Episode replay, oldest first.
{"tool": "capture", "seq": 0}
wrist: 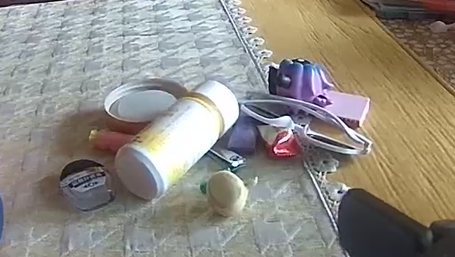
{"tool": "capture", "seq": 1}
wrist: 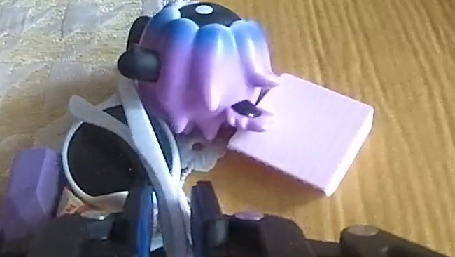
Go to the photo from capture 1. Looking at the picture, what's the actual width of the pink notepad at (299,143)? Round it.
The width across the pink notepad at (299,143) works out to 4 centimeters.
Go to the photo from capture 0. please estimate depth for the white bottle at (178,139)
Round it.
The camera sees the white bottle at (178,139) at a depth of 37 centimeters.
